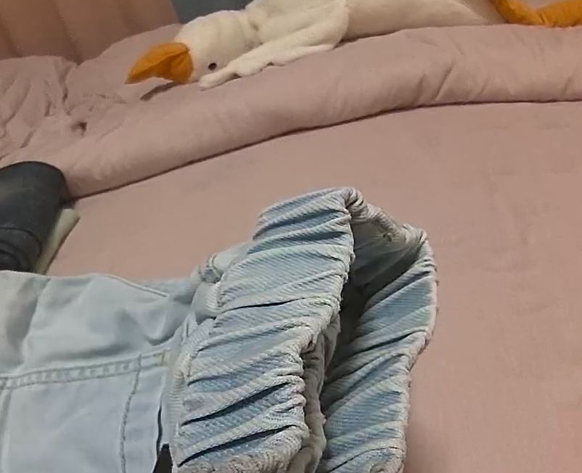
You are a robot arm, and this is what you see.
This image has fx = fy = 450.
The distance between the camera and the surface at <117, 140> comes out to 64 centimeters.
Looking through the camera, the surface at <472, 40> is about 60 centimeters away.
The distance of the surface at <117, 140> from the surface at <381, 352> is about 63 centimeters.
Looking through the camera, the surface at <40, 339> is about 17 centimeters away.
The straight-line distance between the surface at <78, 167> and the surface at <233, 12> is 48 centimeters.
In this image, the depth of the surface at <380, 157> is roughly 51 centimeters.
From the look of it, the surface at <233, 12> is 87 centimeters from the camera.
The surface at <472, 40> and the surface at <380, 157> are 29 centimeters apart.
